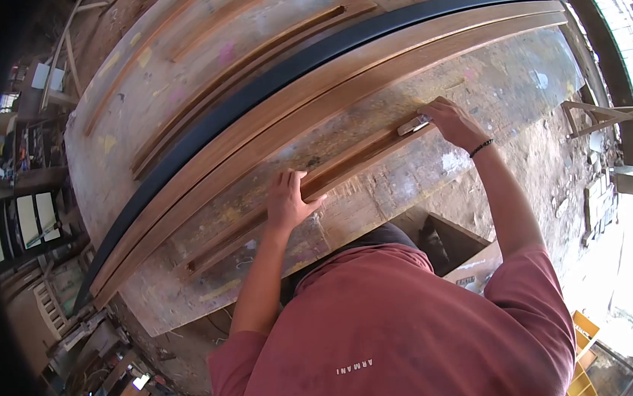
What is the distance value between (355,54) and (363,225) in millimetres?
440

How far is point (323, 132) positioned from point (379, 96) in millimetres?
173

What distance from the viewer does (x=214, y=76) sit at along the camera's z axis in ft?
1.82

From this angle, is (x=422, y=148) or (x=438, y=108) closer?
(x=438, y=108)

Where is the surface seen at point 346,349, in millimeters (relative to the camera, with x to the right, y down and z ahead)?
(29, 169, 220)

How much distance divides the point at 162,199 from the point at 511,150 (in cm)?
195.2

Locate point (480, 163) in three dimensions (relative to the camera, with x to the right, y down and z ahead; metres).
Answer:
(0.326, -0.071, 0.381)

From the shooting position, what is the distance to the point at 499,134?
515 millimetres

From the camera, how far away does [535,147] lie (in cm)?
116.6

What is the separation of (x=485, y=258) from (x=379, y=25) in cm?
86.3

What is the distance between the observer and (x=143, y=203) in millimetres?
587

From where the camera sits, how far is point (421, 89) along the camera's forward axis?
52.6 centimetres

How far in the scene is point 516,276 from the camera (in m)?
0.23

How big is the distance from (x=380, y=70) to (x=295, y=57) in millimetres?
215

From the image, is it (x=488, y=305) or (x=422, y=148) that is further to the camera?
(x=422, y=148)

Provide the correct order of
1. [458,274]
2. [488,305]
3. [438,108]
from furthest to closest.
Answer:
[458,274], [438,108], [488,305]

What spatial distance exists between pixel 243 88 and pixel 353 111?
0.29m

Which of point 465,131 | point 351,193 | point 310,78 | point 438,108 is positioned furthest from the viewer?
point 351,193

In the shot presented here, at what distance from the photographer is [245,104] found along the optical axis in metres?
0.53

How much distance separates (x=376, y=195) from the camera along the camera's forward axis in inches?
23.06

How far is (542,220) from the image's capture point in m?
1.24

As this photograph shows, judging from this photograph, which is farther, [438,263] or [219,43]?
[438,263]

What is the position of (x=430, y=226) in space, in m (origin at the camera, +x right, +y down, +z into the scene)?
(0.739, 0.189, 1.386)
